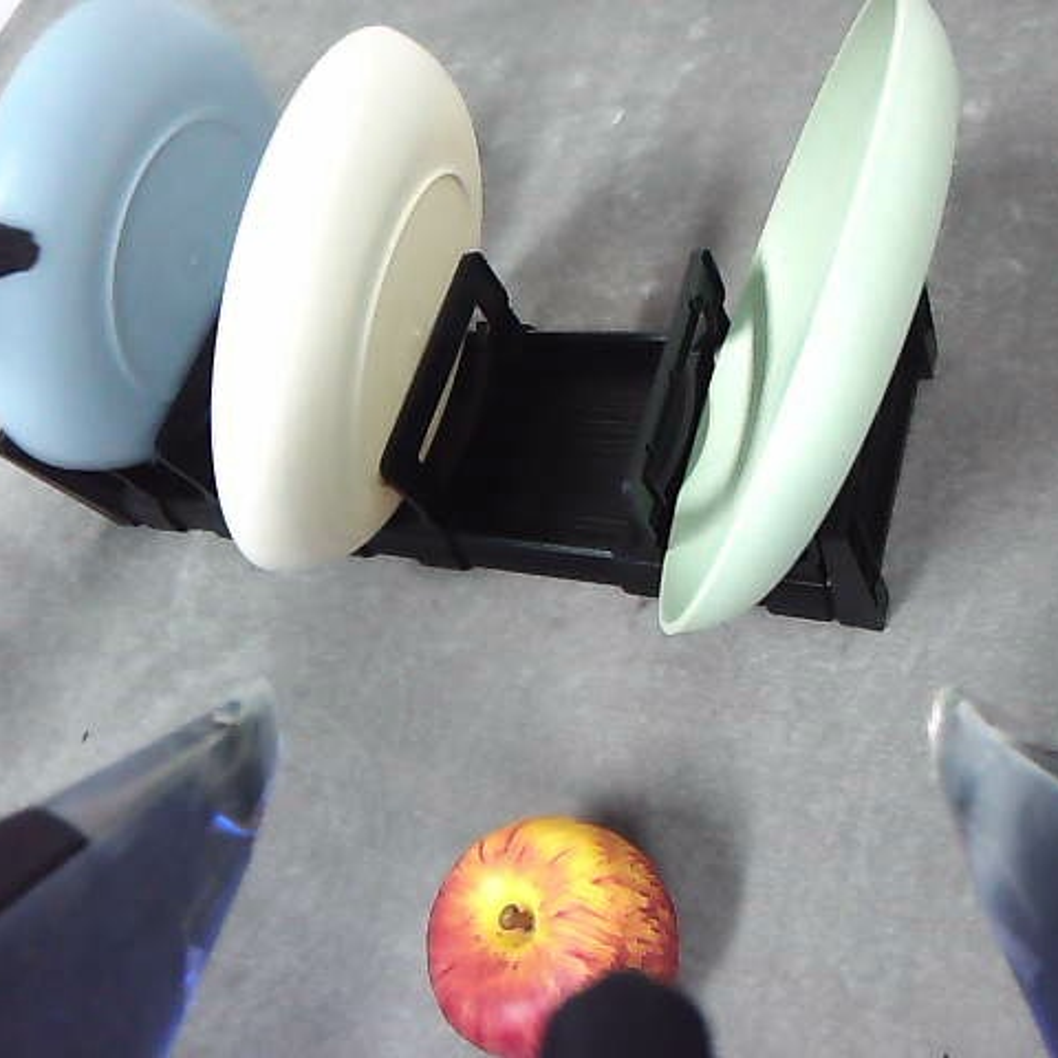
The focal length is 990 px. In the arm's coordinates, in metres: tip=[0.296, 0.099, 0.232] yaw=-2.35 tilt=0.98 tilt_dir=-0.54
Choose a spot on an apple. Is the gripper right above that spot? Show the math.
Apple: pixel (552, 904)
Going straight down, the gripper lands at: (838, 968)
Gap right in the picture ≈ -0.071 m
Gap up in the picture ≈ 0.010 m
Picture right, in the arm's axes = (cos(yaw), sin(yaw)) = (cos(-2.35), sin(-2.35)) = (-0.703, -0.711)
Picture up, in the arm's axes = (-sin(yaw), cos(yaw)) = (0.711, -0.703)
Move = gap right × picture right + gap up × picture up = -0.071 × (-0.703, -0.711) + 0.010 × (0.711, -0.703) = (0.057, 0.043) m
Target = tip + move = (0.296, 0.099) + (0.057, 0.043) = (0.353, 0.142) m
Length of the move = √(0.057² + 0.043²) = 0.071 m
Lined up (within 0.02 m)? 0.071 ≥ 0.02, so no
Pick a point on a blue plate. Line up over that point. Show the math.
Blue plate: pixel (135, 120)
Going straight down, the gripper lands at: (838, 968)
Gap right in the picture ≈ -0.199 m
Gap up in the picture ≈ 0.271 m
Picture right, in the arm's axes = (cos(yaw), sin(yaw)) = (cos(-2.35), sin(-2.35)) = (-0.703, -0.711)
Picture up, in the arm's axes = (-sin(yaw), cos(yaw)) = (0.711, -0.703)
Move = gap right × picture right + gap up × picture up = -0.199 × (-0.703, -0.711) + 0.271 × (0.711, -0.703) = (0.333, -0.049) m
Target = tip + move = (0.296, 0.099) + (0.333, -0.049) = (0.629, 0.050) m
Length of the move = √(0.333² + (-0.049)²) = 0.337 m
Lined up before the move (within 0.02 m)? 0.337 ≥ 0.02, so no
